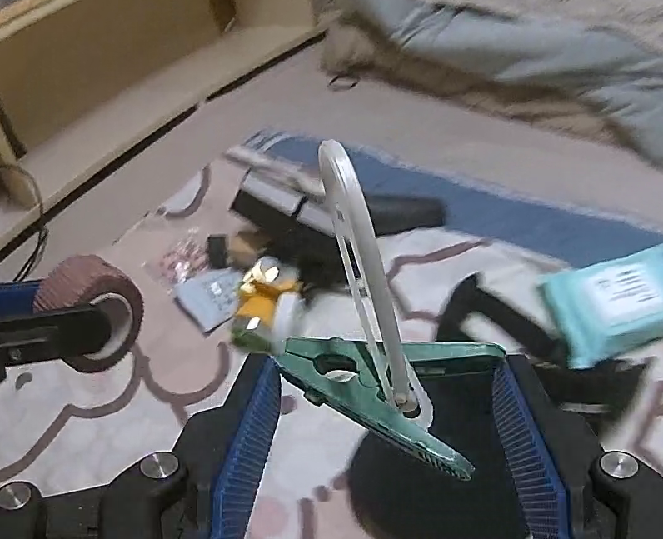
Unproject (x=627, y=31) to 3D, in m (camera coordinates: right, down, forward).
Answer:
(0.389, -0.316, 0.548)

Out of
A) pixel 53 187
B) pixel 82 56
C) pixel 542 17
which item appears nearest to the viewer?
pixel 542 17

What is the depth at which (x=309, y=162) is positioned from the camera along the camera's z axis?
0.656 metres

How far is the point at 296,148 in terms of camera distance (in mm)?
690

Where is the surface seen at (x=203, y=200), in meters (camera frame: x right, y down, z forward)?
(-0.159, -0.083, 0.619)

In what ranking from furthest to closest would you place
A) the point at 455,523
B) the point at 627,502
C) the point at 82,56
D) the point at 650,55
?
the point at 82,56 → the point at 650,55 → the point at 455,523 → the point at 627,502

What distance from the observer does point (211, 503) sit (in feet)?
0.247

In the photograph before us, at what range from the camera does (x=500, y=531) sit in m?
0.300

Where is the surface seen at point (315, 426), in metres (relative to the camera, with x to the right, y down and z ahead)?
(-0.015, 0.128, 0.406)

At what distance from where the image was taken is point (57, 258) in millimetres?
617

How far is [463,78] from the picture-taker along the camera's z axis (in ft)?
2.428

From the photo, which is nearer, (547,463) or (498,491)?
(547,463)

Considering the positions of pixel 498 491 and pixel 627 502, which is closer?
pixel 627 502

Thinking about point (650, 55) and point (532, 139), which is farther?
point (532, 139)

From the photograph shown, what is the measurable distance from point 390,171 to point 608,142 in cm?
31.6

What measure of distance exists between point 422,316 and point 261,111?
19.93 inches

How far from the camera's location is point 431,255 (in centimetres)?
51.4

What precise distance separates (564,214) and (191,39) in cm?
92.1

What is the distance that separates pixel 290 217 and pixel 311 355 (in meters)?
0.316

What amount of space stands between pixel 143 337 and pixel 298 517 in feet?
0.828

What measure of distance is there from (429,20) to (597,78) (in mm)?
274

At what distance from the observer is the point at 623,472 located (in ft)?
0.229

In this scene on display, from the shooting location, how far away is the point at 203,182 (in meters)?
0.636
